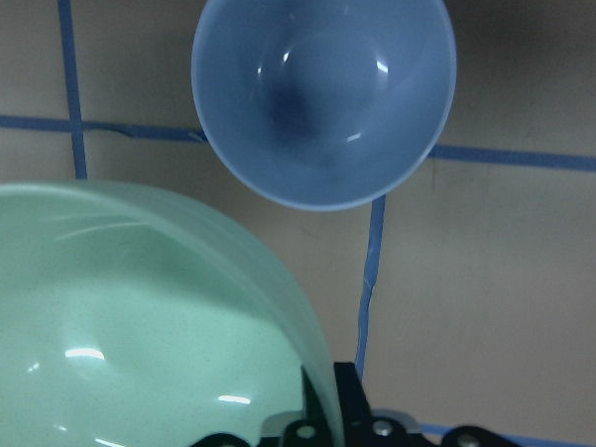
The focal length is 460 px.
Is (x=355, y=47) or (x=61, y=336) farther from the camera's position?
(x=355, y=47)

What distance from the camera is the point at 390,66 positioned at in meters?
0.310

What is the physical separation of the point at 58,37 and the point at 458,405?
0.440m

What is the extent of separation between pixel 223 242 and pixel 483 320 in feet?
0.932

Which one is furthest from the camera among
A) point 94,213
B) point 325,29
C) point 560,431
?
point 560,431

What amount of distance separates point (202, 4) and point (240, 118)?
0.295 feet

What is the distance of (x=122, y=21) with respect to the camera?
334 millimetres

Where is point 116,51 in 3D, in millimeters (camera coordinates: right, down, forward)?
(-135, -128, 341)

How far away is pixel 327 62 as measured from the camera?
318 millimetres

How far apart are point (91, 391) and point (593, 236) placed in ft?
1.131

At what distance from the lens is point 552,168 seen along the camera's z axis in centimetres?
33.0

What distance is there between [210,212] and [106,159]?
0.751 feet

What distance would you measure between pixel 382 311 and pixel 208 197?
170mm

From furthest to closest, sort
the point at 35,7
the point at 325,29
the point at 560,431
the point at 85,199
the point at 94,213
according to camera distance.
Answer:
the point at 560,431, the point at 35,7, the point at 325,29, the point at 94,213, the point at 85,199

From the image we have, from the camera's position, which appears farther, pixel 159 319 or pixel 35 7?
pixel 35 7

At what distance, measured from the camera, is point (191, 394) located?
0.192m

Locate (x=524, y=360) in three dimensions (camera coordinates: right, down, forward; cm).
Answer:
(18.5, 11.2, 37.8)

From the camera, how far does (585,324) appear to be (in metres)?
0.362

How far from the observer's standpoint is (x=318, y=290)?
380 mm

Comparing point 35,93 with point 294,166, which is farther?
point 35,93

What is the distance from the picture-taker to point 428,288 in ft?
1.210

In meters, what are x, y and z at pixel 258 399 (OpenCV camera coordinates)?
(-0.016, 0.072, 0.186)

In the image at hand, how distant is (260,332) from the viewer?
0.182 meters
